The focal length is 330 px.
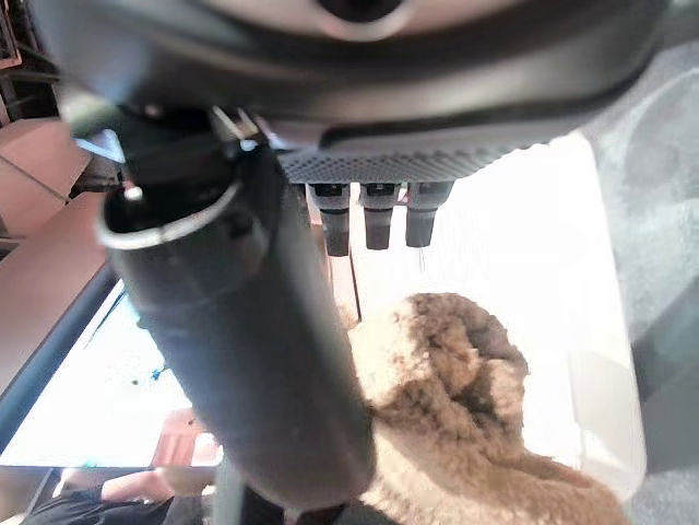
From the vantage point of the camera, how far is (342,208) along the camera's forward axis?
0.459ft

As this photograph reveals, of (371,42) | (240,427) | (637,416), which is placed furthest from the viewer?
(637,416)

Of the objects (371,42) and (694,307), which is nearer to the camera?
(371,42)

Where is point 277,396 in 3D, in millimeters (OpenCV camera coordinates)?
(-15, 26, 70)

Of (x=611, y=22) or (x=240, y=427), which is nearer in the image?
(x=611, y=22)

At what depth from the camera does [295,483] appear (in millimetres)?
89

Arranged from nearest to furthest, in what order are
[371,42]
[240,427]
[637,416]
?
[371,42]
[240,427]
[637,416]

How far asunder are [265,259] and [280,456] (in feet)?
0.175

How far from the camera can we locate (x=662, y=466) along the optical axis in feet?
0.801

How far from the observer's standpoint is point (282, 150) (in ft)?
0.210

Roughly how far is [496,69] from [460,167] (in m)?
0.033

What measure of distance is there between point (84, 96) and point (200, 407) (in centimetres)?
5.8

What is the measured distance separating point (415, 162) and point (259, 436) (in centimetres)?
7.2

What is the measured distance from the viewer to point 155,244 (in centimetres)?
5.0

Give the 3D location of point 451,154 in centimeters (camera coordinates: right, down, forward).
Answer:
(2.1, -2.5, 6.9)

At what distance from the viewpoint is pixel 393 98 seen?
0.160ft

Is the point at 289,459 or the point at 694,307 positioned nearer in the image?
the point at 289,459

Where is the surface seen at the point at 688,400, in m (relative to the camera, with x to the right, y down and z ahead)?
(0.249, 0.094, 0.237)

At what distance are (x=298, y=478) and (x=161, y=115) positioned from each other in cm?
8.8

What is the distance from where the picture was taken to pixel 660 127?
27.8cm

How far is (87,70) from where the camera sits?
4.3cm

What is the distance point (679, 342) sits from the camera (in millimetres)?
246

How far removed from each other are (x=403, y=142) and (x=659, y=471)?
1.118 ft
